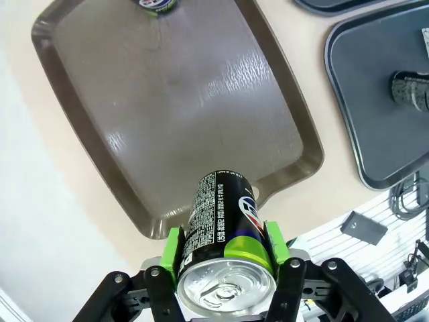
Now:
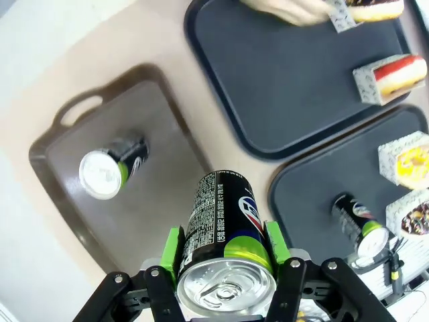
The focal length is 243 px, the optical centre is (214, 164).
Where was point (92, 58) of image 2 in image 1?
out of view
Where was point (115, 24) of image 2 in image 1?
out of view
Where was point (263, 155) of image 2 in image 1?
[312, 10]
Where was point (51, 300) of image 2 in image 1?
[40, 254]
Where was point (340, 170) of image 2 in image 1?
[392, 44]
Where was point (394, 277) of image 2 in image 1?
out of view
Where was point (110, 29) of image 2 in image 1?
out of view
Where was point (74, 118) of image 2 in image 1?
out of view
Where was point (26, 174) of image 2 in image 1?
[24, 66]
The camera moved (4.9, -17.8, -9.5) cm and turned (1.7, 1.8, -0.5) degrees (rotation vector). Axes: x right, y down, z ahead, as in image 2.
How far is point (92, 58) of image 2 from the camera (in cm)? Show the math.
Match in image 1: out of view, so can't triangulate
Depth by eye ≈ 31.4 cm
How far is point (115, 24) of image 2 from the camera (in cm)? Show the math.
Match in image 1: out of view, so can't triangulate
Depth by eye ≈ 29.8 cm
